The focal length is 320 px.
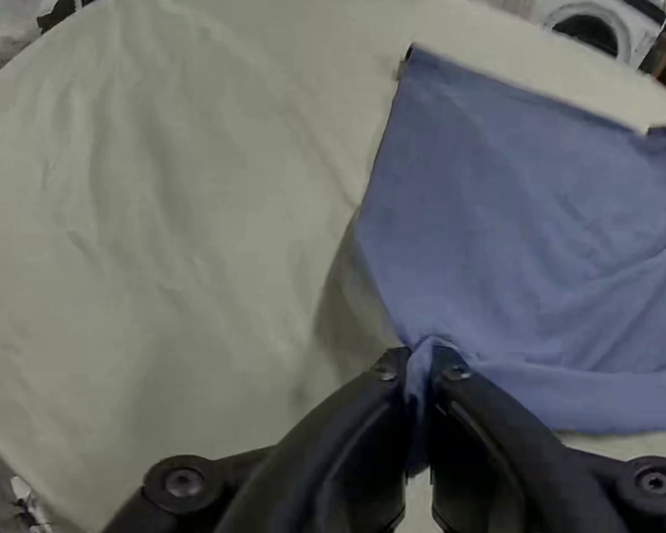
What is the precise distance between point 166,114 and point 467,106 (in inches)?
12.61

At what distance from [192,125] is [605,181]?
0.443 metres

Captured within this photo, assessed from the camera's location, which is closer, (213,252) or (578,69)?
(213,252)

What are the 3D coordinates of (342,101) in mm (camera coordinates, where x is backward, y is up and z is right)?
(-297, 162, 4)

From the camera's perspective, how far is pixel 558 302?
0.673 feet

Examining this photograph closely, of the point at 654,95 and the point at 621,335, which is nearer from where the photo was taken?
the point at 621,335

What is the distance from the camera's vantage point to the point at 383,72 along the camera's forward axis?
1.095ft

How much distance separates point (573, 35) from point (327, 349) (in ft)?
4.863

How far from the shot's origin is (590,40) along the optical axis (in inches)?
31.32

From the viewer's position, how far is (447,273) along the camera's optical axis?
0.707 feet

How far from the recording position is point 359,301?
207 millimetres

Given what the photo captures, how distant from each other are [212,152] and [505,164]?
0.268 metres

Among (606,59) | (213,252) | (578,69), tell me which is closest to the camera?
(213,252)

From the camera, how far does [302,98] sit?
295mm

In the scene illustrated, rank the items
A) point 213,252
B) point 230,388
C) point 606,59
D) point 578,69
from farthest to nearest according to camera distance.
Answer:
1. point 606,59
2. point 578,69
3. point 213,252
4. point 230,388

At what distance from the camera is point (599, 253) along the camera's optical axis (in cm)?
22.5

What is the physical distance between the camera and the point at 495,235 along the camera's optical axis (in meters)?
0.231

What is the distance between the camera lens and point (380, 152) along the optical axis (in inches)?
10.40

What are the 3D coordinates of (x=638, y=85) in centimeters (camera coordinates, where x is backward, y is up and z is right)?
(-52.9, 49.4, 85.3)

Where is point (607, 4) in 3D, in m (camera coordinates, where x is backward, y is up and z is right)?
(-0.620, 0.971, 0.989)

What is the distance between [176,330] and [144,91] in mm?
261

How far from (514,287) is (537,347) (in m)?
0.049

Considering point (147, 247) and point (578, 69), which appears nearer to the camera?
point (147, 247)
